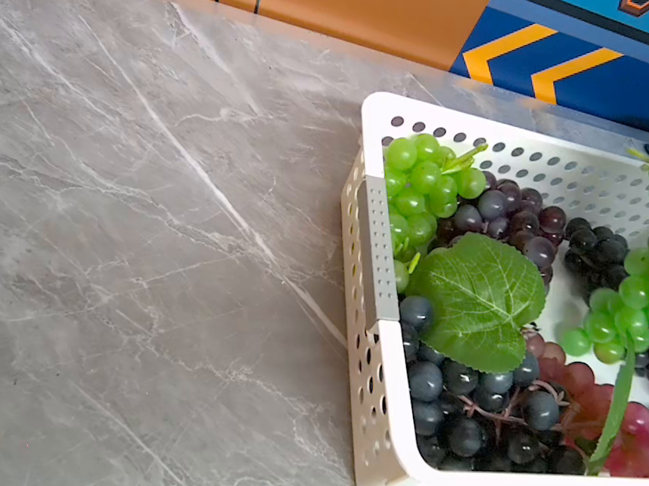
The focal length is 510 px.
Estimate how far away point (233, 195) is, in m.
0.334
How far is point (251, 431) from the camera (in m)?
0.265
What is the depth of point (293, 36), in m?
0.440
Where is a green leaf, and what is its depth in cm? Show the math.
Location: (481, 284)
Endpoints: (450, 357), (499, 242)
Span in pixels = sqrt((499 - 450)**2 + (357 - 242)**2) = 125 px
Actual span ~ 6.9 cm
Distance from the camera = focal length * actual span / span in pixels = 510 * 6.9 / 125 = 28.2 cm
